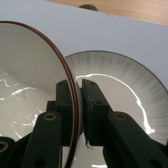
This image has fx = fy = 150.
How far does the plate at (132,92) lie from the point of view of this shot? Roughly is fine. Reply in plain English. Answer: The plate at (132,92) sits about 0.22 m away.
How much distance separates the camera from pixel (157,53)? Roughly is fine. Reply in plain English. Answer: The camera is 0.26 m from pixel (157,53).
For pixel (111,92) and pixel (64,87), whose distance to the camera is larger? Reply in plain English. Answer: Pixel (111,92) is further.
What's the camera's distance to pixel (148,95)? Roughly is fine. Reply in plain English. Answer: It's 0.21 m away.
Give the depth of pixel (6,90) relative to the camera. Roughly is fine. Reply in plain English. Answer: 0.17 m, roughly.
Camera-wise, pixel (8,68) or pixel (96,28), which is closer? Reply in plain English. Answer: Pixel (8,68), I think.
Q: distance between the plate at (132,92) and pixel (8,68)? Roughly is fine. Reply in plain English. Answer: ~0.16 m
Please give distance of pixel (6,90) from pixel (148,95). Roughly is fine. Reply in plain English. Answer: I get 0.18 m.
